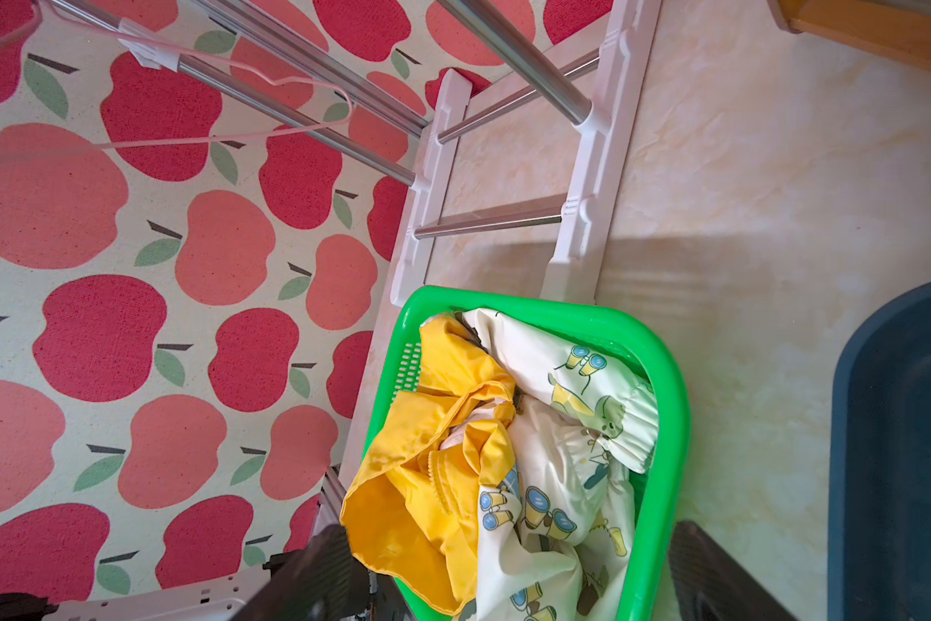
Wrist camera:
How far would my fingertips travel in a straight line to get to the yellow jacket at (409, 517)? Tell me briefly.

Distance is 35.3 cm.

